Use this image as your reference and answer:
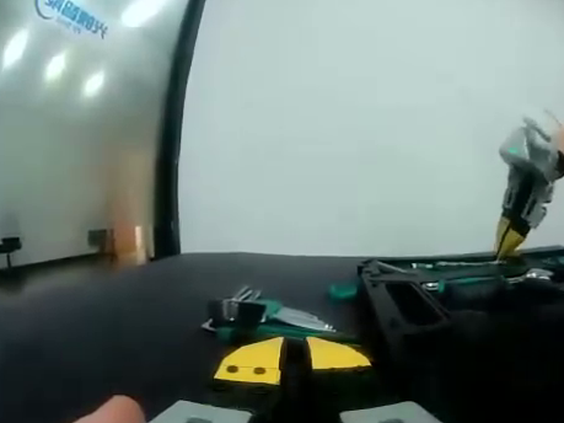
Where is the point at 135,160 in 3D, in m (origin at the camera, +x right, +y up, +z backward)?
(-0.384, 0.136, -0.596)

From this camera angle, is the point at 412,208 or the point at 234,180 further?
the point at 234,180

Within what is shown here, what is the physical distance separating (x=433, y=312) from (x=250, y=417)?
0.155m

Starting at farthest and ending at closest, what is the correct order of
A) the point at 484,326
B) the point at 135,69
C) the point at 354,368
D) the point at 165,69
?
the point at 165,69 > the point at 135,69 > the point at 484,326 > the point at 354,368

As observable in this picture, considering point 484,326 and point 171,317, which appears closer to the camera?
point 484,326

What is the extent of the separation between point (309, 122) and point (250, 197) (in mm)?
243

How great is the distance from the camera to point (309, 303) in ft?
0.956

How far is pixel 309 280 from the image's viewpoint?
395 millimetres

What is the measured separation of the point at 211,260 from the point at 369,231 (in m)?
0.380

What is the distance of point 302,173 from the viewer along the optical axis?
639mm

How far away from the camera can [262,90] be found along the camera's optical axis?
26.00 inches

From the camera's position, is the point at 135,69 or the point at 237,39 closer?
the point at 135,69

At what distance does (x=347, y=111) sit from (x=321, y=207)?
0.255 m

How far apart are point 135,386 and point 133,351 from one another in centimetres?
5.2

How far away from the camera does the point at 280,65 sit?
0.651 metres

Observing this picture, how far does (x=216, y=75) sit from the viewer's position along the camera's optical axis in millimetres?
690

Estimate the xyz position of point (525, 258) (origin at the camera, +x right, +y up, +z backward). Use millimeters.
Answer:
(386, -71, -274)

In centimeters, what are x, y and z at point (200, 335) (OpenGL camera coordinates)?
(-7.3, -10.7, -20.4)

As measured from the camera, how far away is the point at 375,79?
1.961 ft

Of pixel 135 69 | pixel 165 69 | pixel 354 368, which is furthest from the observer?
pixel 165 69

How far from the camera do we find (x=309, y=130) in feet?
2.084

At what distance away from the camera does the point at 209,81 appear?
694 mm

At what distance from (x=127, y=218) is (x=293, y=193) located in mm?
428
